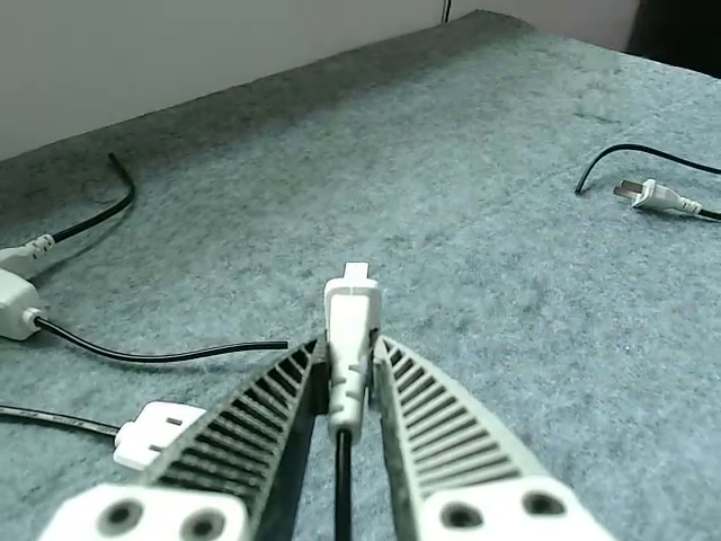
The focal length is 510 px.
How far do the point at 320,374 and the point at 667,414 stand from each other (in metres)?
0.189

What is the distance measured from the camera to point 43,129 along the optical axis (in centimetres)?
40.7

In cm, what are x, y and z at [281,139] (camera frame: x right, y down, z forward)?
(-6.6, -10.8, 42.1)

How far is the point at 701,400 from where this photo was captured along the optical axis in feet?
0.771

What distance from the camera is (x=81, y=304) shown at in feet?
0.913

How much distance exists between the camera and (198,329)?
0.868 feet

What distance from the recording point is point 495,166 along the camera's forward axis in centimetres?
38.8

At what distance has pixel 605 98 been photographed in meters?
0.482

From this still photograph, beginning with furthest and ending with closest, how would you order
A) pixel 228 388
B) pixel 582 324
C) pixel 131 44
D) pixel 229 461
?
pixel 131 44
pixel 582 324
pixel 228 388
pixel 229 461

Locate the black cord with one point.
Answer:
[344,485]

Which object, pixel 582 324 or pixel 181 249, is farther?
pixel 181 249

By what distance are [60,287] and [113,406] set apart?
0.318 feet

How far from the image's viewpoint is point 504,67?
1.775 feet

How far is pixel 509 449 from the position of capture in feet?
0.281

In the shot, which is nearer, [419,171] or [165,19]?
[419,171]

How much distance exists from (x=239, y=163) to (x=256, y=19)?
0.181 meters

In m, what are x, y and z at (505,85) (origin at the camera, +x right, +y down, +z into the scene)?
(0.143, -0.183, 0.505)

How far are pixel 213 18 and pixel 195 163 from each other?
6.19 inches
